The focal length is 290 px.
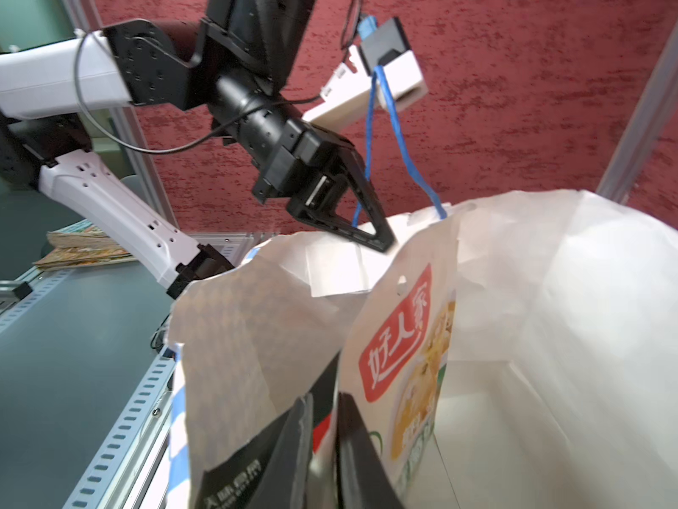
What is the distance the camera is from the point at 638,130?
1.828ft

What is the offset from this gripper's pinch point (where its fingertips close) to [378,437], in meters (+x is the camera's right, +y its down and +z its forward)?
(0.022, 0.023, 0.027)

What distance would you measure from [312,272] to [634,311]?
0.206 meters

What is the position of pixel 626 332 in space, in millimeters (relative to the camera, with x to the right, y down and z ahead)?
(176, 45, 189)

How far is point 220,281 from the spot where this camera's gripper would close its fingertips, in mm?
125

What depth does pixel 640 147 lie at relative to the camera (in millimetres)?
566

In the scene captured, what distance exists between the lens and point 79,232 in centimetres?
67.1

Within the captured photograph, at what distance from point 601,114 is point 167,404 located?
0.869 meters

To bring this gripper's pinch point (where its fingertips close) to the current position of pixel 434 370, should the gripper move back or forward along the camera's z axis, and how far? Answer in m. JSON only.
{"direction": "forward", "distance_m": 0.095}

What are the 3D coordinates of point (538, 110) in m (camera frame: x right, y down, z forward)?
(0.373, -0.253, 0.558)

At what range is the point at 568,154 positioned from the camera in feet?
1.968

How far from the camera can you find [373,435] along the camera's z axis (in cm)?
11.7

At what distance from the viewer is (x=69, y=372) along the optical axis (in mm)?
436

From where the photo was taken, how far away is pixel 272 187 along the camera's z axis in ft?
0.700

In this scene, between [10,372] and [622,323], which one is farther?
[10,372]

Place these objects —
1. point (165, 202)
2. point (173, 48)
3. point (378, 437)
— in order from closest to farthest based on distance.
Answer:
point (378, 437) < point (173, 48) < point (165, 202)

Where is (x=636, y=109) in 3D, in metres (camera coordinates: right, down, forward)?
(0.538, -0.246, 0.550)

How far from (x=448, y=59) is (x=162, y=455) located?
722 millimetres

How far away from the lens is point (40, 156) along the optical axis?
302 mm

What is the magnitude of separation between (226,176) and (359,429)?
0.676 m

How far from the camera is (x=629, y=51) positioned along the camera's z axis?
1.656 feet

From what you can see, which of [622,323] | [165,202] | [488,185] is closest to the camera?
[622,323]

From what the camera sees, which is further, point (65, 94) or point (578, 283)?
point (65, 94)

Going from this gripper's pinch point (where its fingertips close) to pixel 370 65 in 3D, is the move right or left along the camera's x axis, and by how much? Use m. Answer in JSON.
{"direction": "right", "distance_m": 0.027}

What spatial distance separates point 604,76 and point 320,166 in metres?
0.614

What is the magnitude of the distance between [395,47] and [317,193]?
106 mm

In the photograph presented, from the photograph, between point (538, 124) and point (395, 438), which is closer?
point (395, 438)
